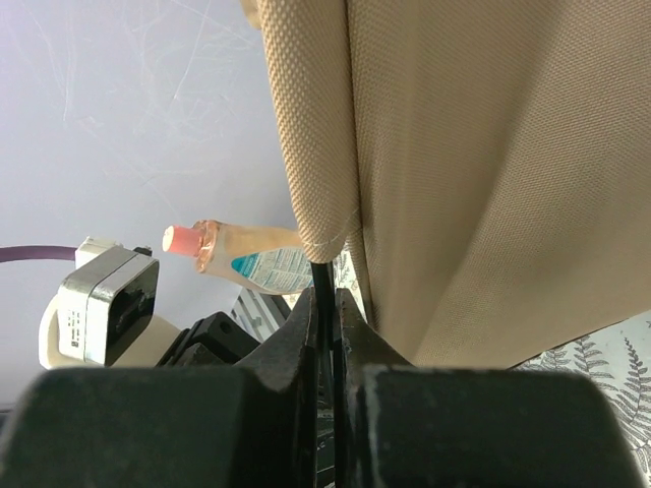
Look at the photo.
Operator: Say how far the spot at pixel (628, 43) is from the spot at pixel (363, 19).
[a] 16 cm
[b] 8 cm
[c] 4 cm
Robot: b
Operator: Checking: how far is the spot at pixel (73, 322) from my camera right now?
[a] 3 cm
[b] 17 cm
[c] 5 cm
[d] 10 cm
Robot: b
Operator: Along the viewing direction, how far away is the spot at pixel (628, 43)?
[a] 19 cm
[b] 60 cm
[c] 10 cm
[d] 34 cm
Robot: c
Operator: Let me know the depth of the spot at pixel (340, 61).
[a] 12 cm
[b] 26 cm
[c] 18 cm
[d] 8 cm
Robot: d
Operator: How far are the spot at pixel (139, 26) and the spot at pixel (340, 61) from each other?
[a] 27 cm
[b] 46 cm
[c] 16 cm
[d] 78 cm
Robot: b
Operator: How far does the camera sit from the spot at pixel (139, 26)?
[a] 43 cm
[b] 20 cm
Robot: a
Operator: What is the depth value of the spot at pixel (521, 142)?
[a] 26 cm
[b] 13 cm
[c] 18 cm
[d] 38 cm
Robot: b
